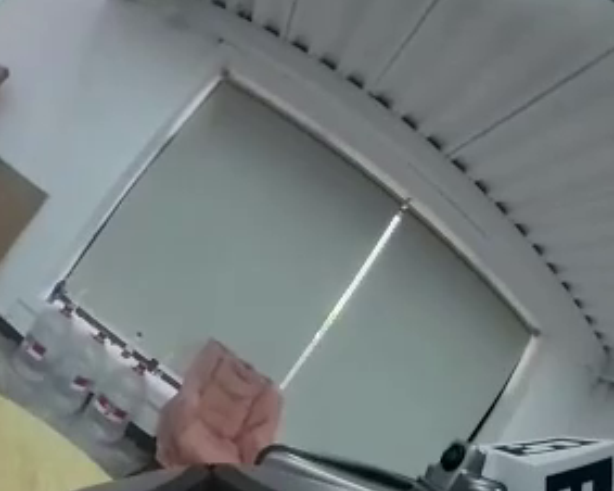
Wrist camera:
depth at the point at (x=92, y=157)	1.9m
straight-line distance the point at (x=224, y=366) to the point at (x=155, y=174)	1.4m
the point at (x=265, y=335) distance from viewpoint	2.1m
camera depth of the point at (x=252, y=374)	1.9m
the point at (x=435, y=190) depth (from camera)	2.6m
